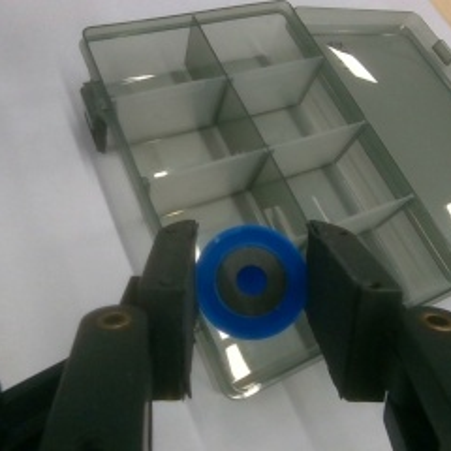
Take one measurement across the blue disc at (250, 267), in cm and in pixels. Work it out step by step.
Actual size ≈ 2.4 cm
Opposite edges: (250, 226), (250, 339)
Apparent size = 339 − 226 = 113 px
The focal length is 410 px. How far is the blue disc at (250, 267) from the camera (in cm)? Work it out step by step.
Distance = focal length × actual size / apparent size = 410 × 2.4 / 113 = 8.7 cm
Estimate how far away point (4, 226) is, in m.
0.203
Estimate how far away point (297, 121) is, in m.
0.268
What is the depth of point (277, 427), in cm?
18.9
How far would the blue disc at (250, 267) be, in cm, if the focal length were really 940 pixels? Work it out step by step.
Distance = focal length × actual size / apparent size = 940 × 2.4 / 113 = 20.0 cm
